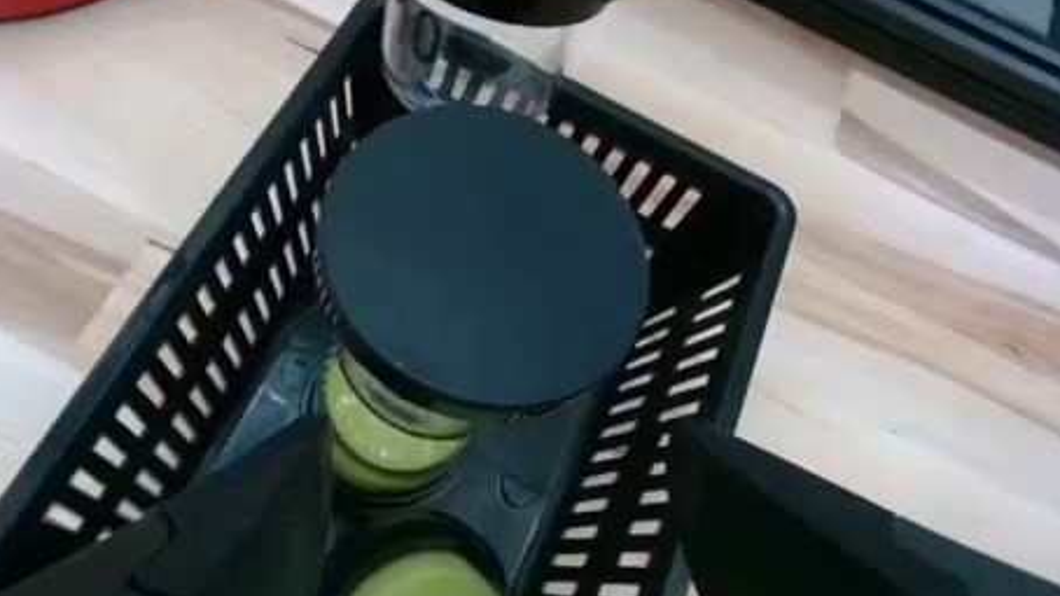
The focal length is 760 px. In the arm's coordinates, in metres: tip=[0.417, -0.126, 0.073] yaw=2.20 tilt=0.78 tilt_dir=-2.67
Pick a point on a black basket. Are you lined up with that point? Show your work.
Black basket: at (150, 400)
Going straight down, the gripper lands at: (503, 448)
Offset right in the picture ≈ -0.059 m
Offset up in the picture ≈ 0.018 m
Picture right, in the arm's axes = (cos(yaw), sin(yaw)) = (cos(2.20), sin(2.20)) = (-0.589, 0.808)
Picture up, in the arm's axes = (-sin(yaw), cos(yaw)) = (-0.808, -0.589)
Move = offset right · picture right + offset up · picture up = -0.059 · (-0.589, 0.808) + 0.018 · (-0.808, -0.589) = (0.020, -0.058) m
New position = tip + move = (0.417, -0.126) + (0.020, -0.058) = (0.437, -0.184) m
Length of the move = √(0.020² + (-0.058)²) = 0.061 m
Lined up (within 0.02 m)? 0.061 ≥ 0.02, so no
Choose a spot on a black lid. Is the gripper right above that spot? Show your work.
Black lid: at (479, 258)
Going straight down, the gripper lands at: (503, 448)
Offset right in the picture ≈ -0.006 m
Offset up in the picture ≈ 0.021 m
Picture right, in the arm's axes = (cos(yaw), sin(yaw)) = (cos(2.20), sin(2.20)) = (-0.589, 0.808)
Picture up, in the arm's axes = (-sin(yaw), cos(yaw)) = (-0.808, -0.589)
Move = offset right · picture right + offset up · picture up = -0.006 · (-0.589, 0.808) + 0.021 · (-0.808, -0.589) = (-0.013, -0.017) m
New position = tip + move = (0.417, -0.126) + (-0.013, -0.017) = (0.404, -0.143) m
Length of the move = √((-0.013)² + (-0.017)²) = 0.021 m
Lined up (within 0.02 m)? 0.021 ≥ 0.02, so no
